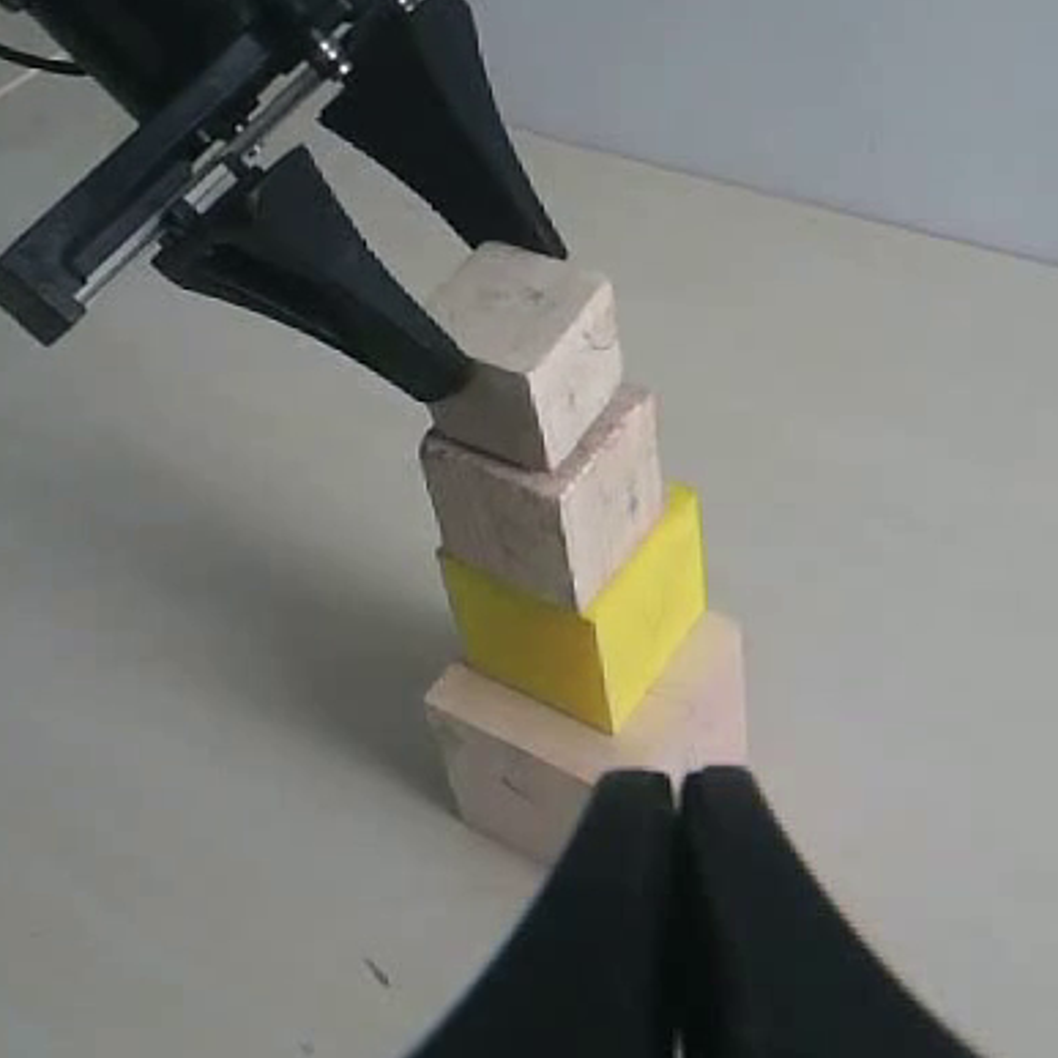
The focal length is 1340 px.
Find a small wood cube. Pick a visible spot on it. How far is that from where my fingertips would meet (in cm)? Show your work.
Where the fingertips would meet: pixel (677, 875), depth ≈ 12.0 cm
Small wood cube: pixel (529, 315), depth ≈ 35.1 cm
Forward = object depth - fingertip depth = 35.1 - 12.0 = 23.1 cm
Right of the fingertips ≈ -3.6 cm
Down from the fingertips ≈ -8.1 cm
Total distance = √(forward² + right² + down²) = √(23.1² + (-3.6)² + (-8.1)²) = 24.7 cm
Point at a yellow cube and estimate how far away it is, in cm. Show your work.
Position in the image: (594, 662)
Edge pixels: (469, 659), (703, 591)
Span in the image = √((703 - 469)² + (659 - 591)²) = 244 px
Actual span ≈ 8.2 cm
Distance from the camera = focal length × actual span / span in the image = 1340 × 8.2 / 244 = 45.0 cm
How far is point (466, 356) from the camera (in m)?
0.344
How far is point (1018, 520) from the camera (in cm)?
60.0
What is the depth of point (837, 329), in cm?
70.8
